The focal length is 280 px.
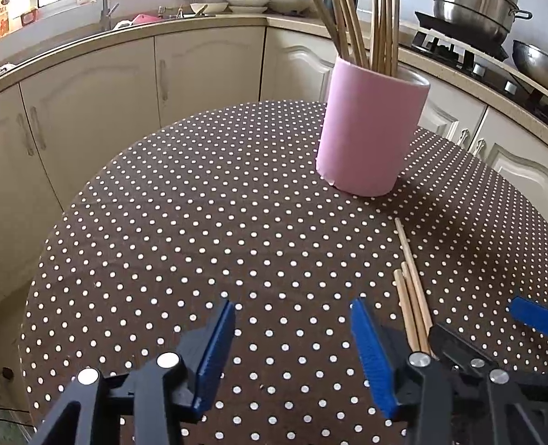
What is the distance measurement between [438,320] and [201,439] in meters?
0.16

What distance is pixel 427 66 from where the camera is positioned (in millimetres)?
554

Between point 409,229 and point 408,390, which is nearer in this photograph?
point 408,390

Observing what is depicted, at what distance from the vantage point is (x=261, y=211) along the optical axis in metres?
0.22

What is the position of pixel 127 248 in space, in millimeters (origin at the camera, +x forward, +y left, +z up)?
(184, 107, -18)

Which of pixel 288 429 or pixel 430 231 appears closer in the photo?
pixel 288 429

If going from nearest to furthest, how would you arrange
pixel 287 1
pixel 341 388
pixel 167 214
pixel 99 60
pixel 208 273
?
pixel 341 388, pixel 208 273, pixel 167 214, pixel 99 60, pixel 287 1

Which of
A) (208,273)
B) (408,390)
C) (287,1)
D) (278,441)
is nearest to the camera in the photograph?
(408,390)

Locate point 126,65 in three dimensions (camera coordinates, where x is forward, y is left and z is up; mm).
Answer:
(675, 453, 478)

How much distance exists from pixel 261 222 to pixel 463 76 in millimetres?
646

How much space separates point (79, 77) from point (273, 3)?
112.4 centimetres

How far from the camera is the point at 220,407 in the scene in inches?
4.64

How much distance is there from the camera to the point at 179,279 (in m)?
0.17

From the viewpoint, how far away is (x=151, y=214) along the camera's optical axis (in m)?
0.21

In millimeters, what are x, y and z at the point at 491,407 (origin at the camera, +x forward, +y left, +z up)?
(46, -58, -49)

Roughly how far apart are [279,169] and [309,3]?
5.242 feet

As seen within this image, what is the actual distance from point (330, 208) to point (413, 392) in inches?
7.09

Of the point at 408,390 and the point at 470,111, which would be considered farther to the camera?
the point at 470,111

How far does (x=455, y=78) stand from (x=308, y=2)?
1.22 metres

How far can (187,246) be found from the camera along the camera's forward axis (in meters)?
0.19

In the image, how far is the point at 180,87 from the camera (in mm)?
853

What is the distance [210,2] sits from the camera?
3.723 ft

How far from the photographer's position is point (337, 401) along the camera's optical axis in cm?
12.3
